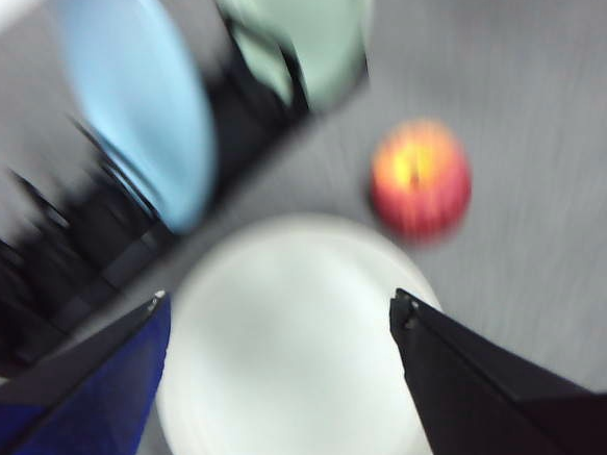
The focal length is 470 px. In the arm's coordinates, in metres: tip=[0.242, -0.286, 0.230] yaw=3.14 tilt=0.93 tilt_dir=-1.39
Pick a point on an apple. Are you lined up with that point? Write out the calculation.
Apple: at (421, 179)
Spot straight below the gripper: (370, 431)
Gap right in the picture ~ 0.058 m
Gap up in the picture ~ 0.159 m
Picture right, in the arm's axes = (cos(yaw), sin(yaw)) = (cos(3.14), sin(3.14)) = (-1.000, 0.002)
Picture up, in the arm's axes = (-sin(yaw), cos(yaw)) = (-0.002, -1.000)
Move = gap right * picture right + gap up * picture up = 0.058 * (-1.000, 0.002) + 0.159 * (-0.002, -1.000) = (-0.058, -0.159) m
Goal = tip + move = (0.242, -0.286) + (-0.058, -0.159) = (0.184, -0.445) m
Length of the move = sqrt((-0.058)**2 + (-0.159)**2) = 0.169 m
Lined up (within 0.02 m)? 0.169 >= 0.02, so no
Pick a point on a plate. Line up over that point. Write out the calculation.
Plate: at (295, 346)
Spot straight below the gripper: (370, 431)
Gap right in the picture ~ -0.047 m
Gap up in the picture ~ 0.056 m
Picture right, in the arm's axes = (cos(yaw), sin(yaw)) = (cos(3.14), sin(3.14)) = (-1.000, 0.002)
Picture up, in the arm's axes = (-sin(yaw), cos(yaw)) = (-0.002, -1.000)
Move = gap right * picture right + gap up * picture up = -0.047 * (-1.000, 0.002) + 0.056 * (-0.002, -1.000) = (0.047, -0.056) m
Goal = tip + move = (0.242, -0.286) + (0.047, -0.056) = (0.289, -0.342) m
Length of the move = sqrt(0.047**2 + (-0.056)**2) = 0.073 m
Lined up to begin with (within 0.02 m)? 0.073 >= 0.02, so no
